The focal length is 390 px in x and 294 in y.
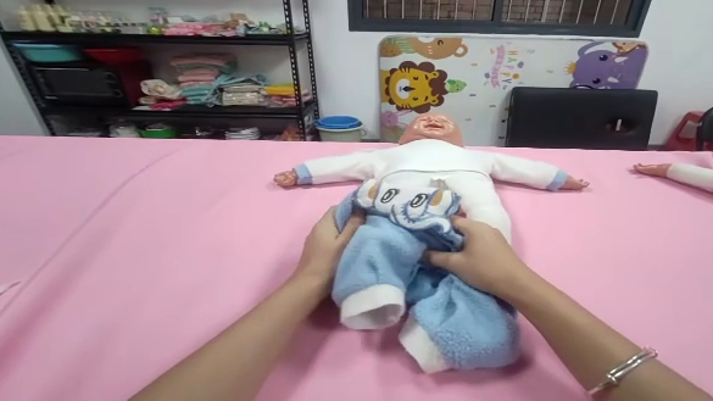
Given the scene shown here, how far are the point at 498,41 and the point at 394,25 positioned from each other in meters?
0.60

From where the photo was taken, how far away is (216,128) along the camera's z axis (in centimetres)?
244.5

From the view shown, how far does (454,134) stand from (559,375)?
1.473 ft

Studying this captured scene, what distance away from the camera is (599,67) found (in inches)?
81.04

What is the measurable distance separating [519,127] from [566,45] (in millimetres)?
701

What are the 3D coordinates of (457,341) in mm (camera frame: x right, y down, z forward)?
(75, 133, 296)

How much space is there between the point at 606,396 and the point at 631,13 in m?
2.72

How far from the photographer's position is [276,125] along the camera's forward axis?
226.7 cm

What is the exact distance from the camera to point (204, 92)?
2310 mm

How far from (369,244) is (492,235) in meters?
0.11

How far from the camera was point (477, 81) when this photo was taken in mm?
2101

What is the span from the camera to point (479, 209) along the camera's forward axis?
1.511 feet

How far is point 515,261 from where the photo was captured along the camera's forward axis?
309 mm

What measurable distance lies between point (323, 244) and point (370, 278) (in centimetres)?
8.0

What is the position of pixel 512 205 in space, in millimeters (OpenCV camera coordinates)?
(229, 11, 551)

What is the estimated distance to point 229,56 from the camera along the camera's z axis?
225.9 centimetres

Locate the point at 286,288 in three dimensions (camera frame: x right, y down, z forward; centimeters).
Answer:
(-5.3, 9.1, 34.3)

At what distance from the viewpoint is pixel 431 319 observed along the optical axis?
31.6 centimetres
